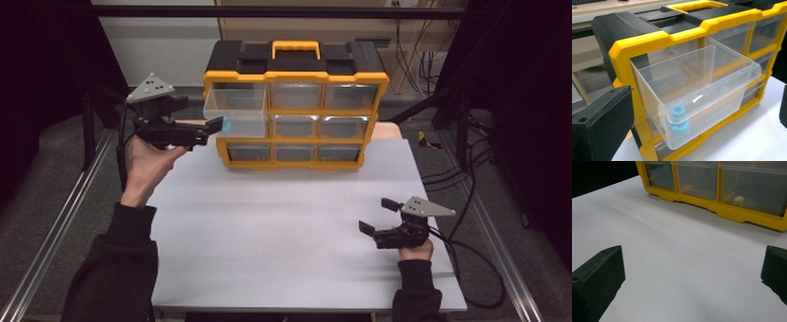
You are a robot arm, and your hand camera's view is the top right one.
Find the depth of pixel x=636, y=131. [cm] Roughly 26.1cm.
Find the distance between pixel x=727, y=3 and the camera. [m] Roughly 0.335m.
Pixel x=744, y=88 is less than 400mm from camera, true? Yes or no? Yes.
